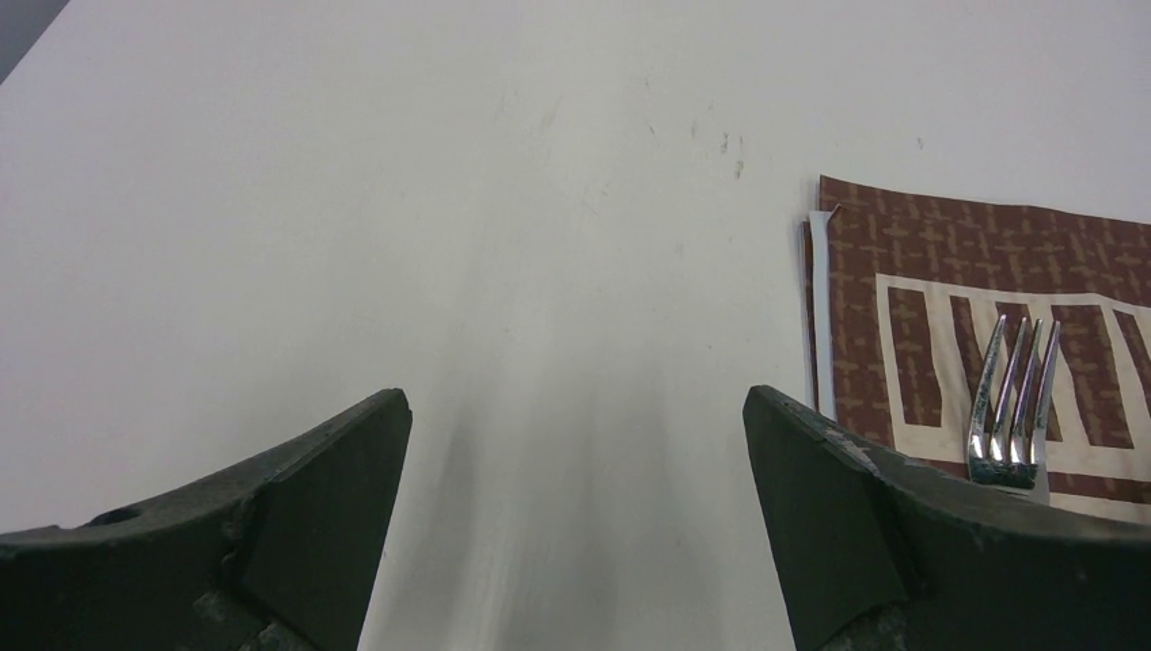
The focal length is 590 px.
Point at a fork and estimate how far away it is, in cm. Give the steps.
Pixel: (1001, 448)
Edge pixels: (973, 400), (1048, 409)
Size in the image = √((1048 − 973)² + (409 − 400)²) = 76 px
True size ≈ 2.7 cm
Depth = focal length × true size ÷ size in the image = 590 × 2.7 ÷ 76 = 21.0 cm
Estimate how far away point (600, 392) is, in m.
0.21
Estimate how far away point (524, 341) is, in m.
0.22
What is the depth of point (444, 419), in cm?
20.2
